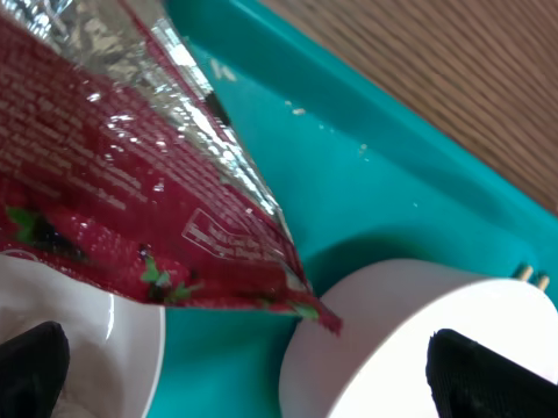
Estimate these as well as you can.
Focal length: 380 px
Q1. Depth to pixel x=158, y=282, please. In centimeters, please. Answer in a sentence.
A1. Looking through the camera, pixel x=158, y=282 is about 8.1 centimeters away.

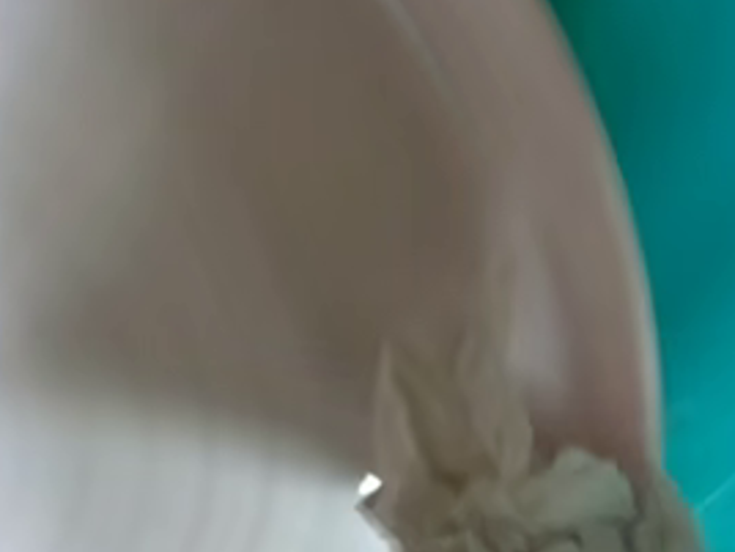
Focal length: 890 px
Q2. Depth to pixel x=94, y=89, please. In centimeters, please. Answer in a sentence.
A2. Looking through the camera, pixel x=94, y=89 is about 9.7 centimeters away.

